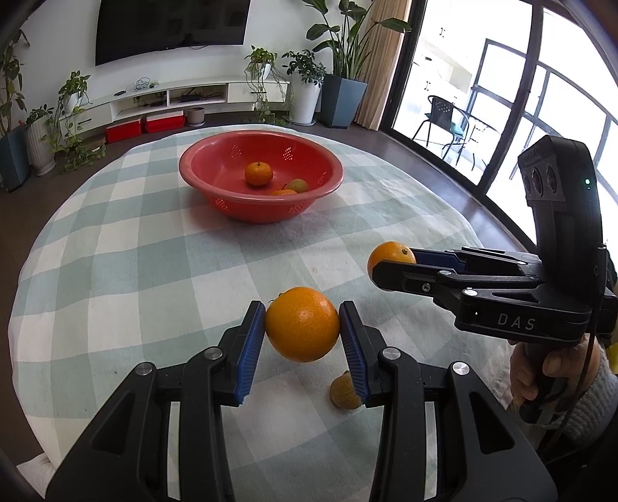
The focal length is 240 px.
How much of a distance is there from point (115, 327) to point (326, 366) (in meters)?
0.173

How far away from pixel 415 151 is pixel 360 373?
2683mm

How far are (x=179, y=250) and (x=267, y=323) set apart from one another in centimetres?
15.0

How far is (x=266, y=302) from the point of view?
0.639 feet

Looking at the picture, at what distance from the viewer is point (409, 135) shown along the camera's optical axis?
7.929ft

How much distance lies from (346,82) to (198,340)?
2.322m

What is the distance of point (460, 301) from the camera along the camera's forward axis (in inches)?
3.58

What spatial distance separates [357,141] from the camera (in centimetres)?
202.0

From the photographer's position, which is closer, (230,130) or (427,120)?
(230,130)

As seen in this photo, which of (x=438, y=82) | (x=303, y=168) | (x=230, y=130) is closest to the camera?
(x=303, y=168)

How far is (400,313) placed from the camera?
0.677 feet

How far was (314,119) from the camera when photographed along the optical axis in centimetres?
223.2

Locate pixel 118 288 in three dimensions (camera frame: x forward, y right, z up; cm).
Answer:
(16.7, -16.6, -3.7)

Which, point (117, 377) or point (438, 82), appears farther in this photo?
point (438, 82)

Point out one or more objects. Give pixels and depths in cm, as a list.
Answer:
- checked cloth (128, 247): 20.0 cm
- red bowl (201, 155): 27.1 cm
- tangerine (258, 173): 29.7 cm
- small dull yellow-brown fruit (344, 394): 13.1 cm

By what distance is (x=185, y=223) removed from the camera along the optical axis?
242 millimetres

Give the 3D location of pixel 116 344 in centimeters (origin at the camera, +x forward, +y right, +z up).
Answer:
(13.3, -14.4, -7.6)

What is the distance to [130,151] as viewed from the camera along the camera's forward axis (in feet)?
1.169
